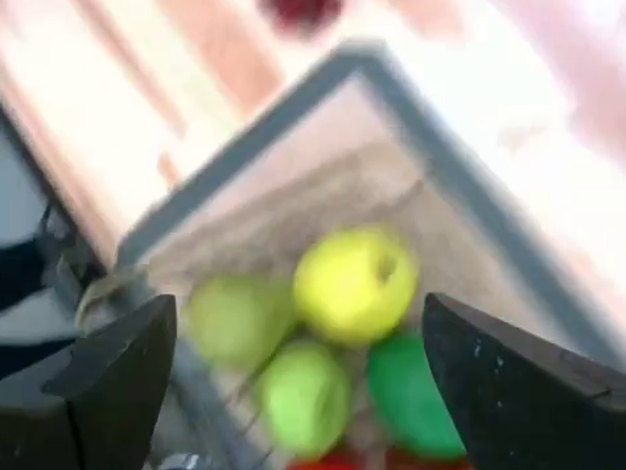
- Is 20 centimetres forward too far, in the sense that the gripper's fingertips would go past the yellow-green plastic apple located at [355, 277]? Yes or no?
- yes
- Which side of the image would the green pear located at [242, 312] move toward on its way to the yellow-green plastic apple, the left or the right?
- right
